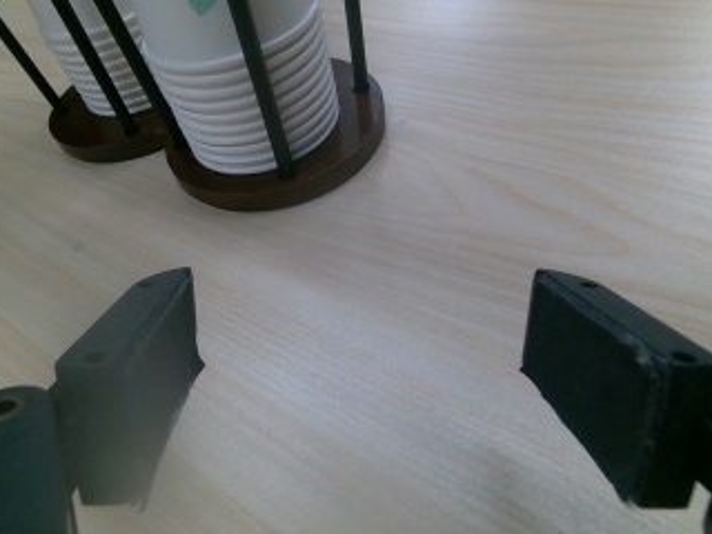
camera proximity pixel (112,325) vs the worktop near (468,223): Pixel (112,325)
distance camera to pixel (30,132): 27.9 cm
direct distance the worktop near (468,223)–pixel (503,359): 5.7 cm
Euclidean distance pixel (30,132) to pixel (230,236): 18.0 cm
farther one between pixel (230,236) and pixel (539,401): Pixel (230,236)
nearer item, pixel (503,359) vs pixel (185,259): Pixel (503,359)
